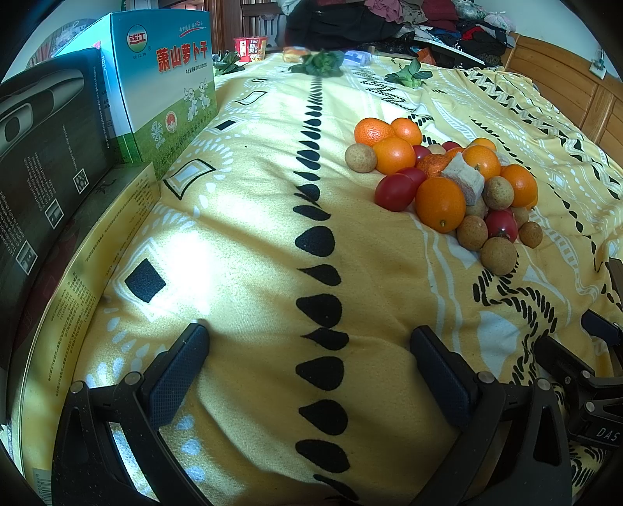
[INFO] the blue-and-green carton at column 168, row 78 z-depth: 0.13 meters
[INFO] range to the yellow blanket at column 241, row 241: 0.11 meters
[INFO] camera depth of the spot at pixel column 236, row 224: 0.12 meters
[INFO] the spot at pixel column 139, row 171 depth (from camera): 0.12 meters
[INFO] the spot at pixel column 315, row 447 depth value: 0.06 meters
[INFO] the spot at pixel column 381, row 166 range from camera: 0.18 meters
[INFO] the spot at pixel column 263, row 155/the spot at pixel column 168, row 280 farther from lens: The spot at pixel column 263, row 155
[INFO] the spot at pixel column 446, row 215 distance from lens: 0.13 meters
